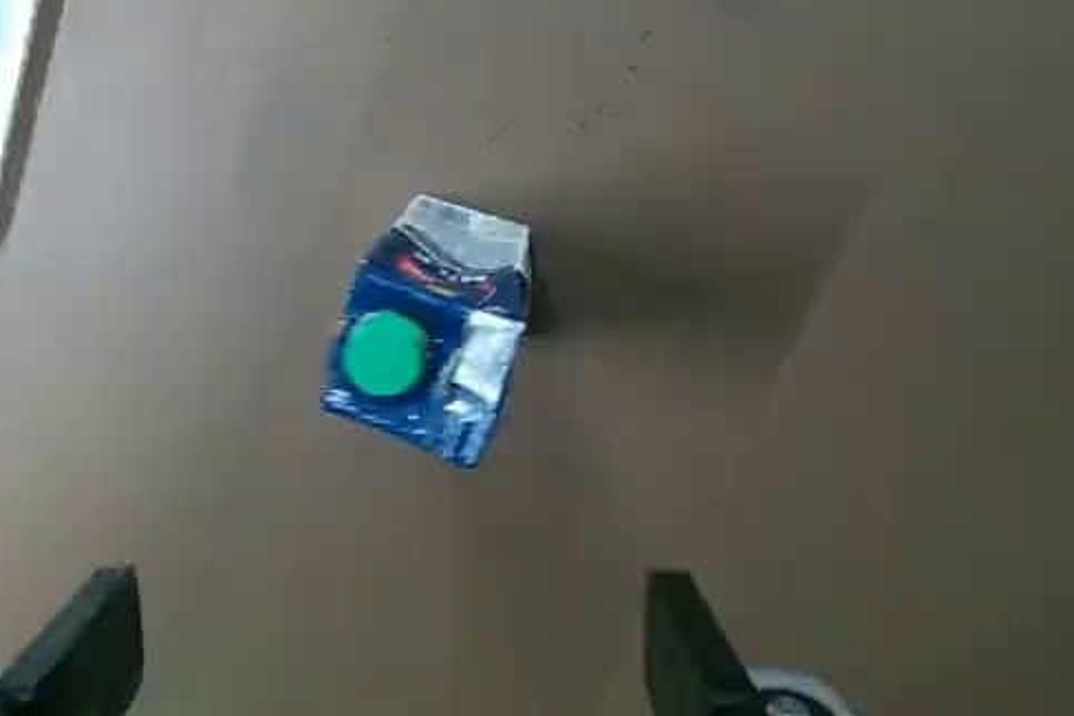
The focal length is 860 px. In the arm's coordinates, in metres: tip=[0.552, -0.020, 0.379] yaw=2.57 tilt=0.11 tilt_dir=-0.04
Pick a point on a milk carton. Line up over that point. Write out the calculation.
Milk carton: pixel (424, 333)
Spot straight below the gripper: (469, 339)
Gap right in the picture: about -0.019 m
Gap up in the picture: about 0.001 m
Picture right, in the arm's axes = (cos(yaw), sin(yaw)) = (cos(2.57), sin(2.57)) = (-0.841, 0.541)
Picture up, in the arm's axes = (-sin(yaw), cos(yaw)) = (-0.541, -0.841)
Move = gap right * picture right + gap up * picture up = -0.019 * (-0.841, 0.541) + 0.001 * (-0.541, -0.841) = (0.015, -0.011) m
Target = tip + move = (0.552, -0.020) + (0.015, -0.011) = (0.567, -0.031) m
Distance to move = sqrt(0.015^2 + (-0.011)^2) = 0.019 m
Already lined up (within 0.02 m)? 0.019 < 0.02, so yes
